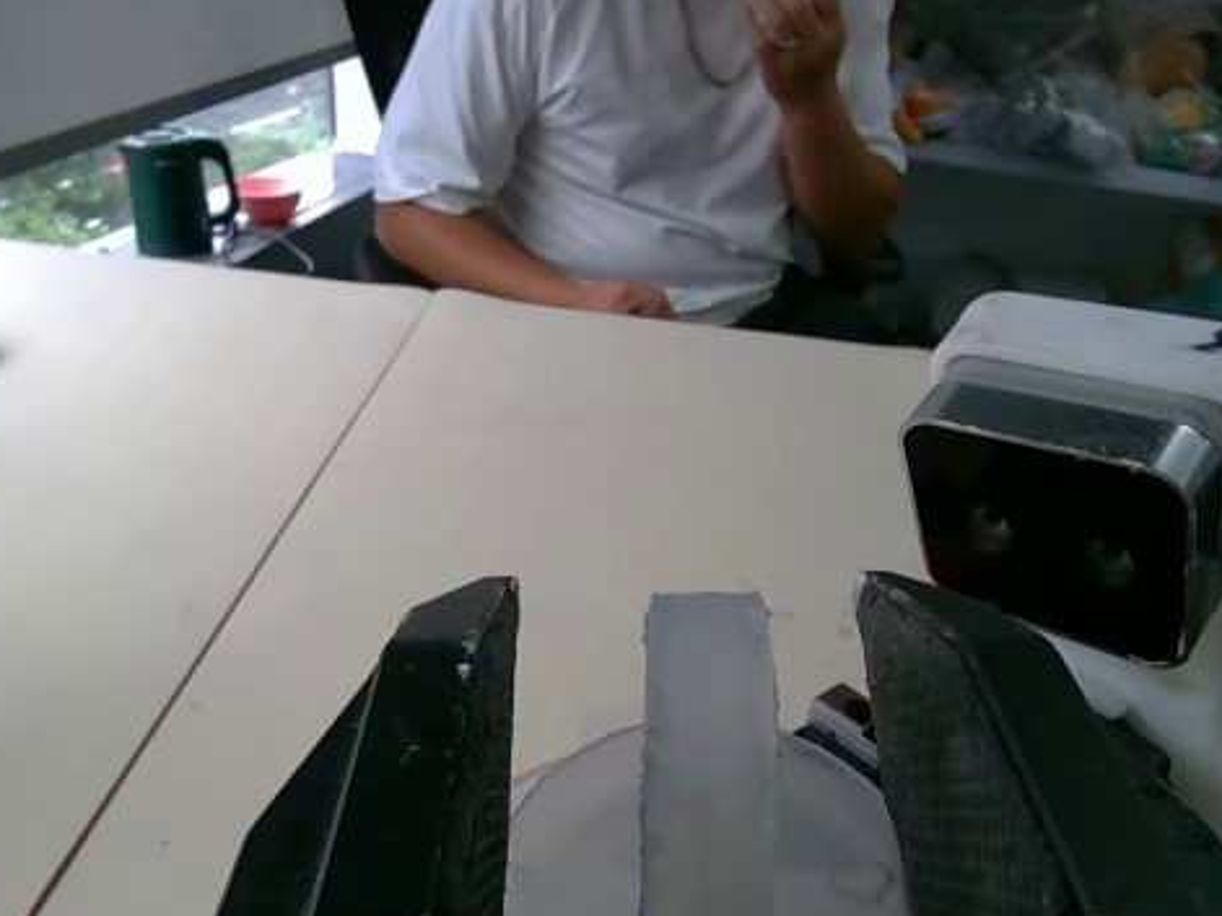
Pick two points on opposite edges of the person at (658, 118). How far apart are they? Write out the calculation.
Real size ~ 51.4 cm
Opposite edges: (385, 118), (891, 118)
Apparent size = 891 - 385 = 506 px
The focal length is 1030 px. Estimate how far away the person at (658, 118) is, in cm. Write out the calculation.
Depth = focal length * real size / apparent size = 1030 * 51.4 / 506 = 104.6 cm
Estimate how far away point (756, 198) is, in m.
1.03
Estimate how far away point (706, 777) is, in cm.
8.8
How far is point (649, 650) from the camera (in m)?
0.10
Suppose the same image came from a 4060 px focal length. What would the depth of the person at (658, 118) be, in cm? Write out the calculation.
Depth = focal length * real size / apparent size = 4060 * 51.4 / 506 = 412.4 cm
